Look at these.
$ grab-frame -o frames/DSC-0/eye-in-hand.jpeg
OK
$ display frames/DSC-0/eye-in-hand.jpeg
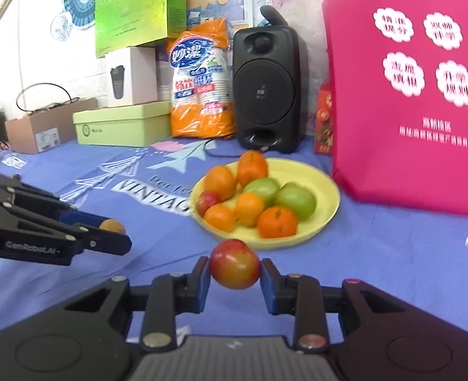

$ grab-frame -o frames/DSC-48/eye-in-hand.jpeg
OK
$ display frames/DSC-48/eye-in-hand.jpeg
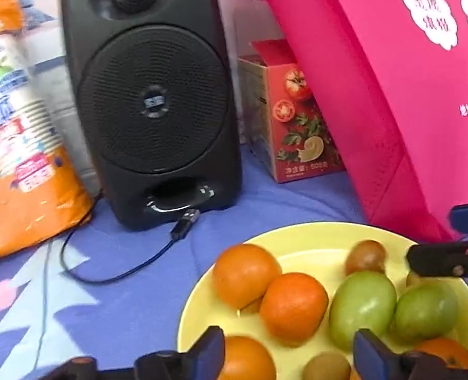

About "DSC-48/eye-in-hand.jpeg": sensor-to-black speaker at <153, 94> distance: 287 millimeters.
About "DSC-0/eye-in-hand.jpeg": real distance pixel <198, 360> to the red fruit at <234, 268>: 79 millimeters.
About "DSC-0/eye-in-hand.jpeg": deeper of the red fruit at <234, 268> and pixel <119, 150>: Pixel <119, 150>.
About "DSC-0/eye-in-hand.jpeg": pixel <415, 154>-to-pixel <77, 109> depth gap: 435 millimeters.
